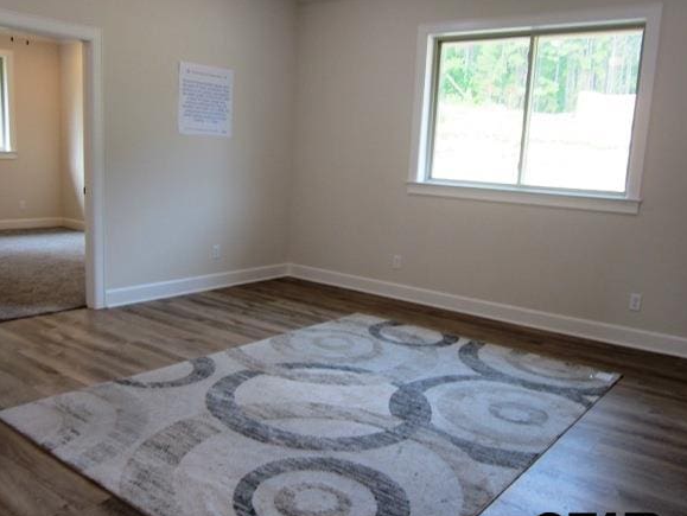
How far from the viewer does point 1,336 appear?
4.02m

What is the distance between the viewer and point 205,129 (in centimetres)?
536

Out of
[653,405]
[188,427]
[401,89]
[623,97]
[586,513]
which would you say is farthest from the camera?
[401,89]

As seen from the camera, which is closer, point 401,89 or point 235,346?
point 235,346

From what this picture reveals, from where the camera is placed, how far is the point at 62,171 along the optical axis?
8.80m

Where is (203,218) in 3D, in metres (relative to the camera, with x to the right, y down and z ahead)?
(-1.23, -0.34, 5.50)

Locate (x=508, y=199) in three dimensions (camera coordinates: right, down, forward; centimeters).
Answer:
(132, -46, 502)

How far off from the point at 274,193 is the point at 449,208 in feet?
5.86

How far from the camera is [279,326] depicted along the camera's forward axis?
456 cm

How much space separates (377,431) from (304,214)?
359 cm

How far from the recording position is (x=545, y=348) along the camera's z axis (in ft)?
14.5

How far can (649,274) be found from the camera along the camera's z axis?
4467mm

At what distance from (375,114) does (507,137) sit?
47.9 inches

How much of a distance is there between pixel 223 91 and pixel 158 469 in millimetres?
3766

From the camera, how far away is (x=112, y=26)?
455cm

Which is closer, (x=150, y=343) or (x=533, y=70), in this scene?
(x=150, y=343)

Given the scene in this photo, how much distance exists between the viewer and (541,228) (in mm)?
4881

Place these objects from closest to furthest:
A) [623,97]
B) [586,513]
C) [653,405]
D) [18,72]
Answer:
1. [586,513]
2. [653,405]
3. [623,97]
4. [18,72]

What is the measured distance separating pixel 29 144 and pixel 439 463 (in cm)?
782

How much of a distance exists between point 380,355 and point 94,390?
5.69 feet

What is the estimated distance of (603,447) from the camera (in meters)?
2.91

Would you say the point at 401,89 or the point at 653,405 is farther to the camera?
the point at 401,89

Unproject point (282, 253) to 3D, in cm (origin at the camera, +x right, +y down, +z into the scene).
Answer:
(-62, -5, 638)
